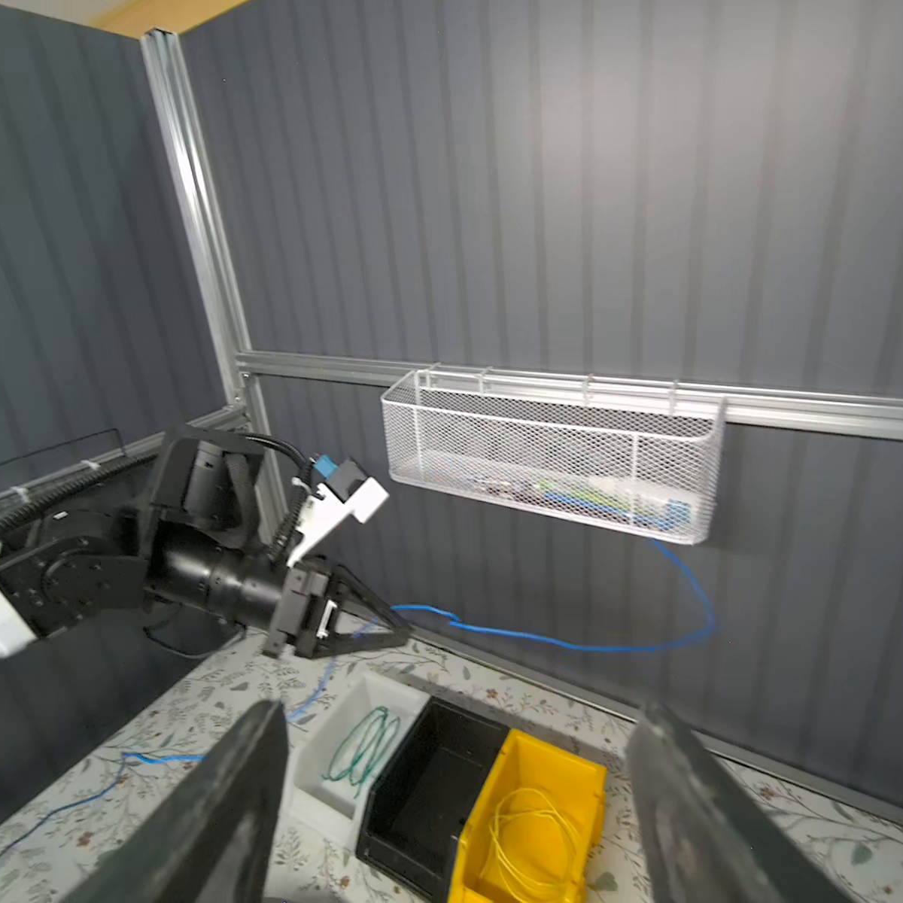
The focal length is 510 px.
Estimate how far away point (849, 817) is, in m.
0.586
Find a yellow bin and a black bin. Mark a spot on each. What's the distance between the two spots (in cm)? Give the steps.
Yellow bin: pixel (539, 810), depth ≈ 61.2 cm
Black bin: pixel (423, 795), depth ≈ 65.3 cm
Gap in the image plane ≈ 14.4 cm
Depth gap = 65.3 − 61.2 = 4.1 cm
Distance = √(gap in the image plane² + depth gap²) = √(14.4² + 4.1²) = 15.0 cm
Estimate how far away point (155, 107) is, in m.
0.795
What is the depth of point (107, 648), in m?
0.822
